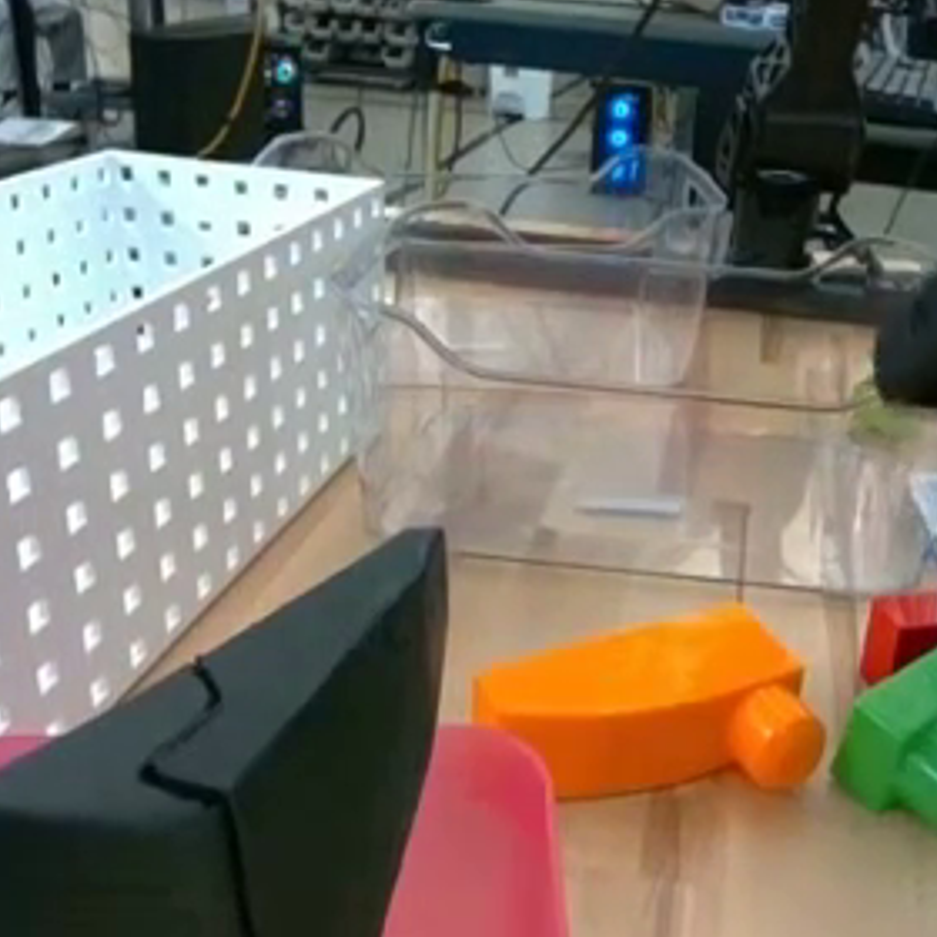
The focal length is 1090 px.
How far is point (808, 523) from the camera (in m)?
0.417
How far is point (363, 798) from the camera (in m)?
0.079
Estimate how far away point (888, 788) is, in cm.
31.4
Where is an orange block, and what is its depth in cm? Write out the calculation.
Location: (654, 704)
Edges: (626, 630), (663, 786)
Span in the image = sqrt((663 - 626)**2 + (786 - 630)**2) = 160 px
Actual span ~ 4.7 cm
Distance = focal length * actual span / span in the image = 1090 * 4.7 / 160 = 32.0 cm
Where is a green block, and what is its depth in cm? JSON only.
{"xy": [908, 768], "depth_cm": 31.1}
